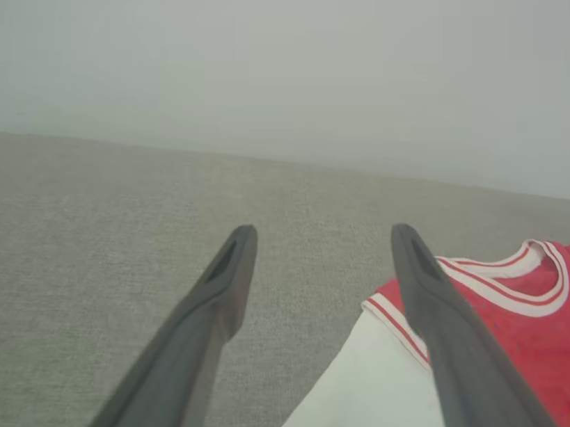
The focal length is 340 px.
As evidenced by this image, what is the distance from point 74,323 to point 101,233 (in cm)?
8.1

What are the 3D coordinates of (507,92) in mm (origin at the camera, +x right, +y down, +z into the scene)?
(403, -223, 564)

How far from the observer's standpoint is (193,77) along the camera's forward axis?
546mm

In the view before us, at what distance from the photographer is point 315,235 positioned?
0.985 ft

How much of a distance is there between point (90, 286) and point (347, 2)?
19.15 inches

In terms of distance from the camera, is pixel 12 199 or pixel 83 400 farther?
pixel 12 199

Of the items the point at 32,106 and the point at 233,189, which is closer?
the point at 233,189

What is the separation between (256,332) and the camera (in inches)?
8.46

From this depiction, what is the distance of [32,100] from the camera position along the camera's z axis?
1.849ft

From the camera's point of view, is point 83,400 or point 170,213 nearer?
point 83,400

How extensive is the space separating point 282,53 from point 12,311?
46.2cm

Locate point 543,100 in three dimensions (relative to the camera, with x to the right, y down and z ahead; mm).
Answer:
(490, -217, 574)

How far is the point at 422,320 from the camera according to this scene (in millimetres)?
75

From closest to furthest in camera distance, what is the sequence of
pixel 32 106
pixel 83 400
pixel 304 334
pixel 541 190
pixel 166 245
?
pixel 83 400
pixel 304 334
pixel 166 245
pixel 32 106
pixel 541 190

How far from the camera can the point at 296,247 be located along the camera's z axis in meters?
0.283

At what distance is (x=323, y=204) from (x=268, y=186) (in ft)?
0.206

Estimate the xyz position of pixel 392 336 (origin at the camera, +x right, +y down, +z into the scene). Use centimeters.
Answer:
(7.1, 8.3, 22.0)

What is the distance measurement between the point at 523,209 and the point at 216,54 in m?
0.495

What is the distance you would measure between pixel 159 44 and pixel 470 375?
22.77 inches

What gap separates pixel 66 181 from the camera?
325mm

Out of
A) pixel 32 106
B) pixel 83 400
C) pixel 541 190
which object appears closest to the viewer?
pixel 83 400

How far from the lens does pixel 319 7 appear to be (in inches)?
19.29

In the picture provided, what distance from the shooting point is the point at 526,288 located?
0.263m
